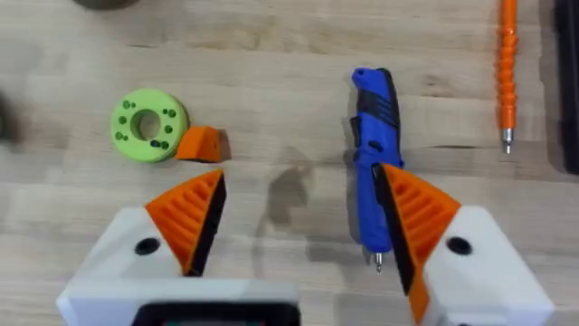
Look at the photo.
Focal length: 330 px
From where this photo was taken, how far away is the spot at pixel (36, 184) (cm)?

41.4 cm

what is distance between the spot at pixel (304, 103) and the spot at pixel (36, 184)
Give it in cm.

35.0 cm

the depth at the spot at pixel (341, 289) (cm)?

38.9 cm

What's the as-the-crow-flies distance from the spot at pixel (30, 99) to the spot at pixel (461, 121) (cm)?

54.0 cm

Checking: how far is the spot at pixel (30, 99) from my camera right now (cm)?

42.3 cm

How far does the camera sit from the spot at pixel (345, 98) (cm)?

40.4 cm

